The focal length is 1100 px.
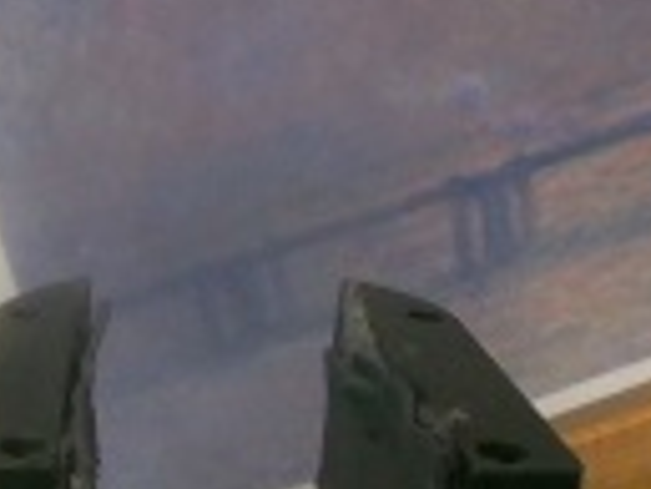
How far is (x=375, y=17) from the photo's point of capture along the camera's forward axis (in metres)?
0.16

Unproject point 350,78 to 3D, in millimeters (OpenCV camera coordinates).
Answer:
(3, -24, 162)

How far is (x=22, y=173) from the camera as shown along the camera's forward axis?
0.445 feet

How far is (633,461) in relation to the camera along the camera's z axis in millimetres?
207

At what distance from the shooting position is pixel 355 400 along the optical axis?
0.10 meters

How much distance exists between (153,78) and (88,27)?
11 millimetres

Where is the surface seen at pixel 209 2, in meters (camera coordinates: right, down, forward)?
(-0.016, -0.032, 0.149)

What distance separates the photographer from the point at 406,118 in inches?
6.62

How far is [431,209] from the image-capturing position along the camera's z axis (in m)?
0.18

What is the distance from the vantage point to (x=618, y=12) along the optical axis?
175 mm

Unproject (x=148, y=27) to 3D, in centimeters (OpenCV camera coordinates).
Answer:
(-2.3, -2.8, 14.4)

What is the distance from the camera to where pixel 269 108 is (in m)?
0.16

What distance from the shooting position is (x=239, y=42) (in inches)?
6.04
